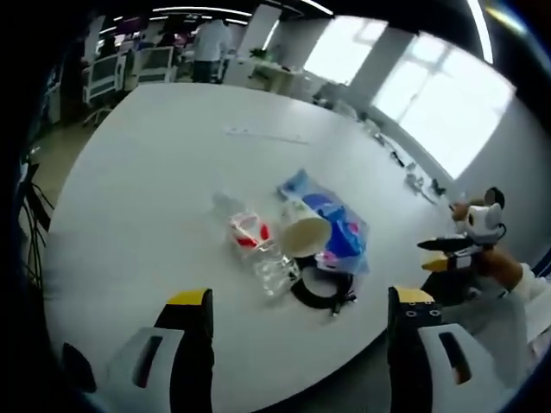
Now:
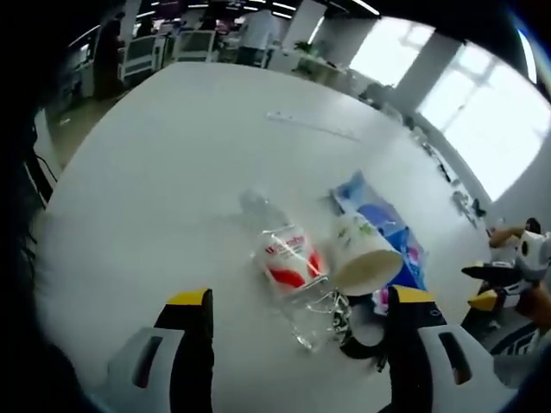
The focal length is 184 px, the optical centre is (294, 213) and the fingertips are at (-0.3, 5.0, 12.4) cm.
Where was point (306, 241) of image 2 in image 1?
[258, 220]
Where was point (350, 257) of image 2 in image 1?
[286, 226]
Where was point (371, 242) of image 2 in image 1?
[302, 215]
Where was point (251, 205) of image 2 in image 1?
[220, 201]
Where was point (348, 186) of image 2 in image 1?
[293, 181]
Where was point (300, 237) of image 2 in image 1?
[253, 217]
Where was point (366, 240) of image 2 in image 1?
[299, 214]
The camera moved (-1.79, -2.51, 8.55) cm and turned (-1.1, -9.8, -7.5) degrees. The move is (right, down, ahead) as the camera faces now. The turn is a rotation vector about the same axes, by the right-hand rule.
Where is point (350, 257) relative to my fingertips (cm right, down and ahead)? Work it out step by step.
In image 1: (286, 226)
Lens distortion: small
Corrected for the turn = (286, 226) rotated by (1.1, 9.8, 7.5) degrees = (316, 223)
Disparity in x = 316 - 350 = -34 px
Pixels from centre = 316 - 294 = 22 px
Depth = (focal length · move right - pixels from centre · move ahead) / disparity = (184 · (-1.79) - 22 · 8.55) / (-34) = (-329.36 - 188.1) / (-34) = -517.46 / (-34) = 15.2 cm
Right of the camera ≈ 4.9 cm
Down from the camera ≈ 3.8 cm
Offset = (right, down, depth) - fingertips = (4.9, 3.8, 15.2) - (-0.3, 5.0, 12.4) = (5.2, -1.2, 2.8) cm
Would the fingertips close on that exact spot? no
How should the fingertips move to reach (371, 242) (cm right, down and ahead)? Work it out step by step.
In image 1: (302, 215)
Lens distortion: too large to triangulate
Depth ≈ 15.8 cm
Right of the camera ≈ 7.2 cm
Down from the camera ≈ 2.6 cm
Offset = (right, down, depth) - fingertips = (7.2, 2.6, 15.8) - (-0.3, 5.0, 12.4) = (7.5, -2.4, 3.4) cm
Would the fingertips close on that exact spot? no
